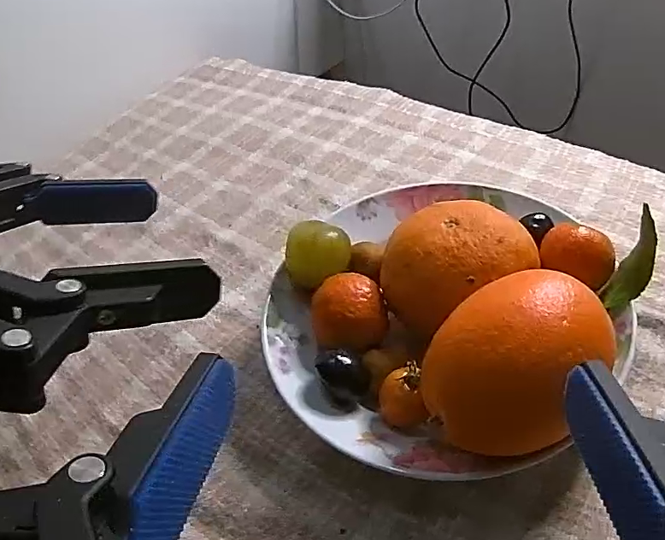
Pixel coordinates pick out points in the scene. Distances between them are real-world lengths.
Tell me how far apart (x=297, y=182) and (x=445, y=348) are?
0.750ft

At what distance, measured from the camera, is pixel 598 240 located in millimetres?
218

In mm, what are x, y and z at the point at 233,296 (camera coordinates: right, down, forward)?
(-58, 16, 305)

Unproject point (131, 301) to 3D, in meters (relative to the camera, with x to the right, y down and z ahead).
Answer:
(-0.055, 0.009, 0.137)

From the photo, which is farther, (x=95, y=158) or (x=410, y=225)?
(x=95, y=158)

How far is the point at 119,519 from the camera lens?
0.240 feet

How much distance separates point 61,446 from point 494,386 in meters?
0.22

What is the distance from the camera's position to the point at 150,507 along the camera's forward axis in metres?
0.08

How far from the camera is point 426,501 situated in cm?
20.3

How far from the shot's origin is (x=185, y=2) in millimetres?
540

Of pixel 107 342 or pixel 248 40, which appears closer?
pixel 107 342

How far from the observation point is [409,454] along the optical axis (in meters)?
0.20

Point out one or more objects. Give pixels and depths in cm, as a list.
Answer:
- green fruit (317, 243): 25.2 cm
- flowered plate (279, 343): 24.2 cm

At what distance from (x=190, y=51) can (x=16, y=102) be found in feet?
0.74

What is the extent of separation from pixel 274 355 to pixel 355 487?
6.9 cm

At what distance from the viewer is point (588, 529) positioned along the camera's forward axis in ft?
0.59

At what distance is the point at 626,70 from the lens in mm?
527

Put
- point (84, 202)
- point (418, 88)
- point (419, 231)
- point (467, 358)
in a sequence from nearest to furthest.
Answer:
point (467, 358)
point (84, 202)
point (419, 231)
point (418, 88)
